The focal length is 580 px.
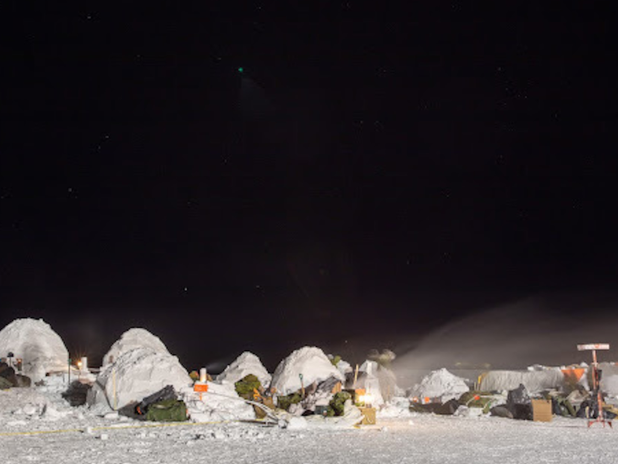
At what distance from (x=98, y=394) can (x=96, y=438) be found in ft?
24.2

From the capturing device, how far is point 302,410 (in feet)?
66.4

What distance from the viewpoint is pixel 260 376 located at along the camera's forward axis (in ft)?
113

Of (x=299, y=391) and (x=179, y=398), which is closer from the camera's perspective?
(x=179, y=398)

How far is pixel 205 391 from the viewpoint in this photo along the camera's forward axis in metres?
17.4

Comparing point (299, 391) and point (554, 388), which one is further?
point (554, 388)

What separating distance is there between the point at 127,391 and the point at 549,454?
1322 centimetres

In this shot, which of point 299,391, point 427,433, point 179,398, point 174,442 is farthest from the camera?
point 299,391

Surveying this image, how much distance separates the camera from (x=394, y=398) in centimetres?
3330

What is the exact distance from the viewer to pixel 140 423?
1668 centimetres

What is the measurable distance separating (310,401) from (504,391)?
45.4 ft

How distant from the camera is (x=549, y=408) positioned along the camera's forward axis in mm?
21493

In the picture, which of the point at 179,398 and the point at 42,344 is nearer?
the point at 179,398

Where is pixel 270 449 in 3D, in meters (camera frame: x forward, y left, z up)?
(11.65, 0.77, -4.37)

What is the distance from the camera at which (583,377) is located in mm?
31479

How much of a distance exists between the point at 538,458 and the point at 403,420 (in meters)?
11.2

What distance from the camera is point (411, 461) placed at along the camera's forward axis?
32.2 feet

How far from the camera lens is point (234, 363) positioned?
3637cm

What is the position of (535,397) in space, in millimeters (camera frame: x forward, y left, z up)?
(27201, -10422, -7653)

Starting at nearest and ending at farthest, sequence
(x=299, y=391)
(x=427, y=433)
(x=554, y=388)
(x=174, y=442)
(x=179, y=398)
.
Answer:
(x=174, y=442), (x=427, y=433), (x=179, y=398), (x=299, y=391), (x=554, y=388)

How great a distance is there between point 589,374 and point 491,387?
6.77 m

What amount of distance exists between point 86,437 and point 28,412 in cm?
521

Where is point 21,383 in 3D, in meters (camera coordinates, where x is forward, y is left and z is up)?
(23.25, 11.73, -6.20)
